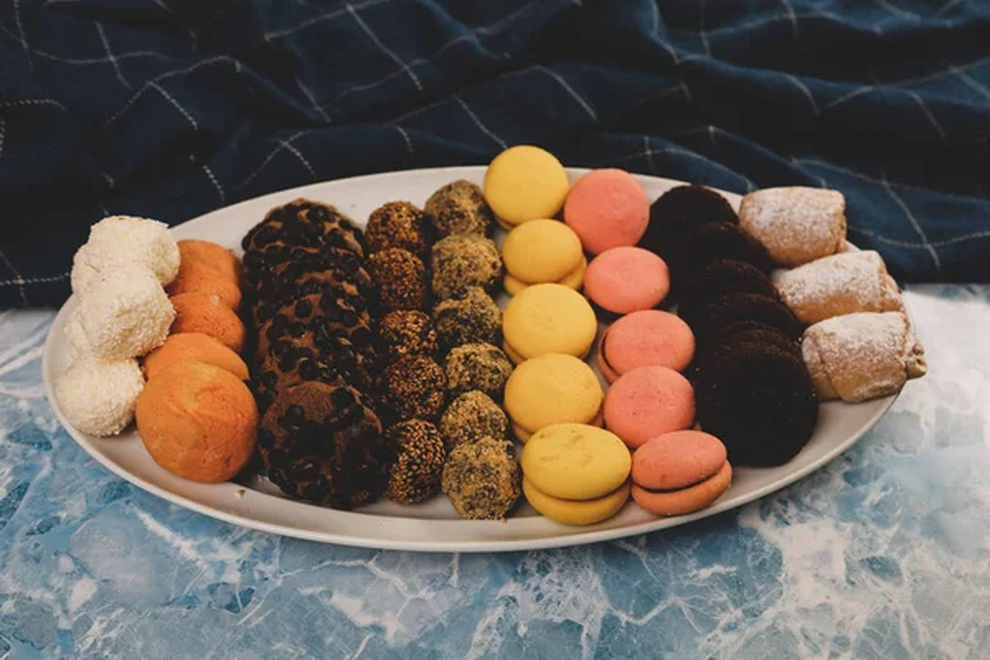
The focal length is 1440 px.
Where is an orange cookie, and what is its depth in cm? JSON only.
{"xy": [198, 421], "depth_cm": 58.5}
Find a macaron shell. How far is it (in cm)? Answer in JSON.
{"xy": [576, 505], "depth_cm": 57.5}
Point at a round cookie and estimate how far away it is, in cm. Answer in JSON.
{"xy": [325, 446], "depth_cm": 58.6}
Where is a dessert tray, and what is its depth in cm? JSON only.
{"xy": [439, 510], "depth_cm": 60.0}
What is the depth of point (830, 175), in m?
0.78
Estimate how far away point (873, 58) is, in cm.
82.6
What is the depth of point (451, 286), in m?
0.68
